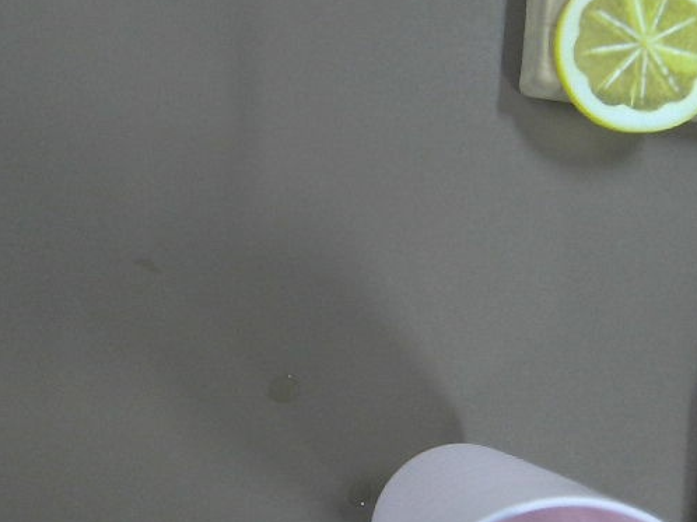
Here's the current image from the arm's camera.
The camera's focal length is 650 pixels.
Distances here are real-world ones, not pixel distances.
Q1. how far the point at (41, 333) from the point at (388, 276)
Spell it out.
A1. one hundred twenty millimetres

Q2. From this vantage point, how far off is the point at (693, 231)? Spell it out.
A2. two hundred fifty-three millimetres

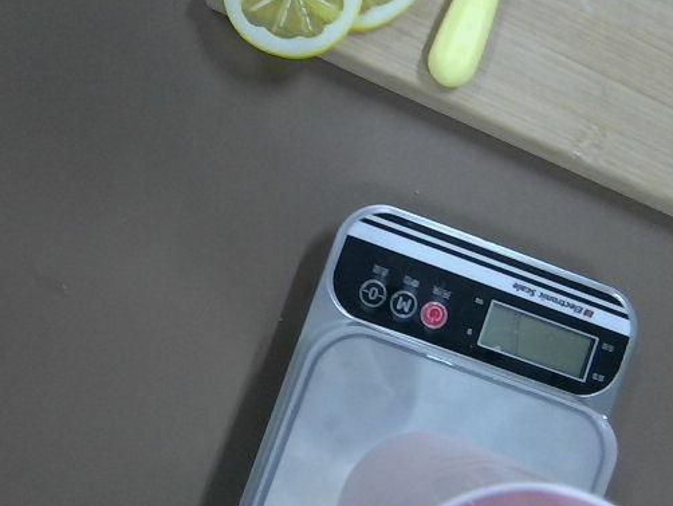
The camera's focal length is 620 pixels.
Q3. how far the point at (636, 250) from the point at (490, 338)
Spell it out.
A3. ninety-six millimetres

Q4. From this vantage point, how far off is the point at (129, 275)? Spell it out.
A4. two hundred seventy-three millimetres

